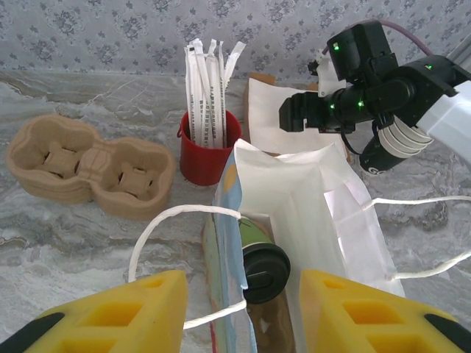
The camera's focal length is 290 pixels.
<question>Is the brown pulp cup carrier at column 59, row 158 to the gripper's left or to its right?</question>
<answer>left</answer>
<question>left or right of the gripper, the paper bag at column 311, row 195?</question>
<answer>right</answer>
<question>How far in the gripper's pointing direction does the brown pulp cup carrier at column 59, row 158 lie beyond the fingertips in centimeters?</question>
<answer>32.4</answer>
<question>How far ahead of the fingertips, along the approach axis, is the paper bag at column 311, row 195 in centimeters?</question>
<answer>23.3</answer>
